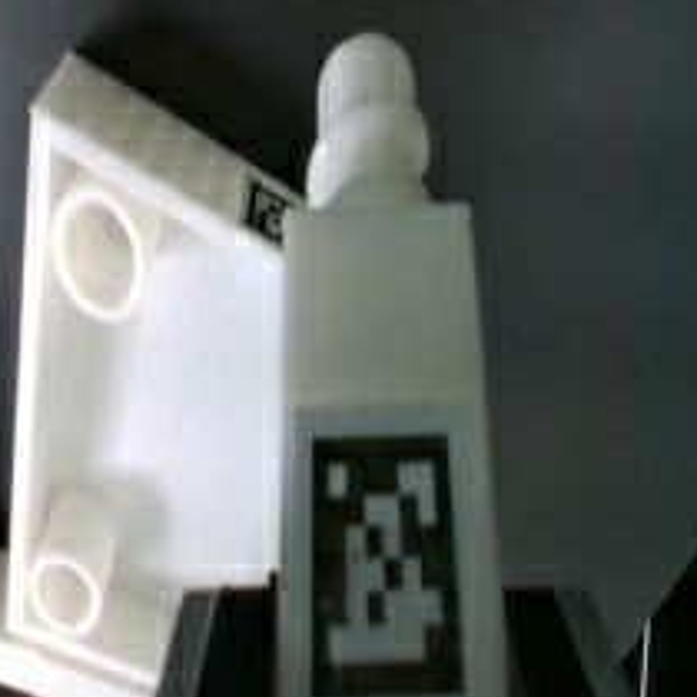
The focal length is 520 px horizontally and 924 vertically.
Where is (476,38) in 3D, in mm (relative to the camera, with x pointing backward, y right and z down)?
(-197, 48, -65)

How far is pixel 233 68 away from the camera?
19.8cm

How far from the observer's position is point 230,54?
0.197 metres

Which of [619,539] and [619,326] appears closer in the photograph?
[619,326]

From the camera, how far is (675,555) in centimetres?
28.9

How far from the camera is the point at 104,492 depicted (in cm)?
26.0

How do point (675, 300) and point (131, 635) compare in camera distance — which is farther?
point (131, 635)

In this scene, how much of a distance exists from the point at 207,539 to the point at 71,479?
6.6 cm

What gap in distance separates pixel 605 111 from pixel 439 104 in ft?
0.215

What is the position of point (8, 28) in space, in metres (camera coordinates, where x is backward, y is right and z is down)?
(-0.190, -0.123, -0.065)

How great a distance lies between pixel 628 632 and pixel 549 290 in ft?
0.499

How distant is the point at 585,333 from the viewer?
240 mm

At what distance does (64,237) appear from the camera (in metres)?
0.202

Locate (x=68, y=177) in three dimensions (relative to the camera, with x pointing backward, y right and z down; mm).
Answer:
(-198, -106, -36)

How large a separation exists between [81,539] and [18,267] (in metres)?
0.075

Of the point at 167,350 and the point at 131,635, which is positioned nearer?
the point at 167,350

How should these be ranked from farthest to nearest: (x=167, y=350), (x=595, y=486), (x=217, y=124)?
(x=595, y=486) > (x=167, y=350) > (x=217, y=124)

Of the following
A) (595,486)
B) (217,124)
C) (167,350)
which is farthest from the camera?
(595,486)

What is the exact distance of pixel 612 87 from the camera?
0.204 m

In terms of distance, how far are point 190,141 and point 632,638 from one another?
0.289m

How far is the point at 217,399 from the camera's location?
242 mm

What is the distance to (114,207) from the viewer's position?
192 mm

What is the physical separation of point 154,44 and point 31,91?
0.048 metres
